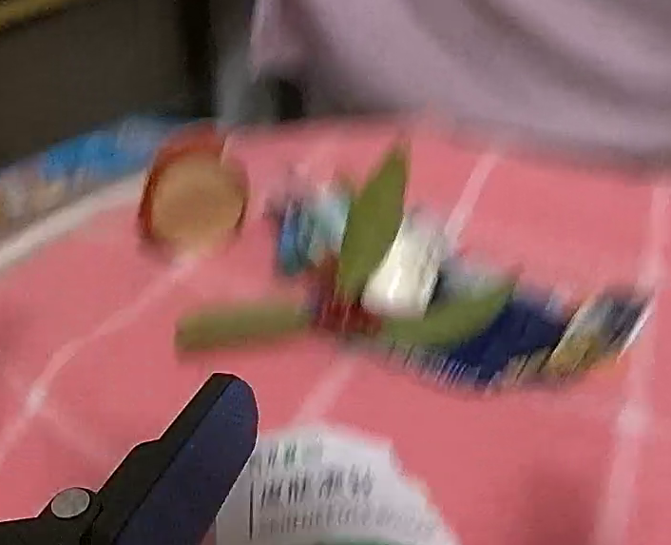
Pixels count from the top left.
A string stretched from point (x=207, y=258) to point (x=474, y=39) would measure 32.9 in.
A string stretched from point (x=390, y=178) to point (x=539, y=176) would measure 5.7 in.
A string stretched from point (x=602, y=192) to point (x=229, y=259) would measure 8.0 in.
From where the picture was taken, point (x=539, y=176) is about 12.4 in away.
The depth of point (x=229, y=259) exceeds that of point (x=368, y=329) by 2.4 in.
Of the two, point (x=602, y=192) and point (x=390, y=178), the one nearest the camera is point (x=390, y=178).
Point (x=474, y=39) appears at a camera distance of 37.3 in.
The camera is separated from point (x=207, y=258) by 11.1 in.
